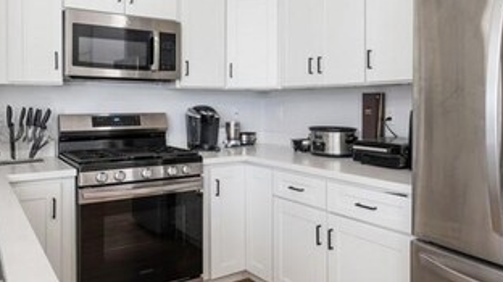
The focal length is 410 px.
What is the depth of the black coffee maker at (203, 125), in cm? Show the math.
Edge pixels: (203, 104), (203, 150)
Actual size ≈ 36.1 cm
Size in pixels = 150 − 104 = 46 px
Distance = focal length × actual size / size in pixels = 410 × 36.1 / 46 = 321.8 cm
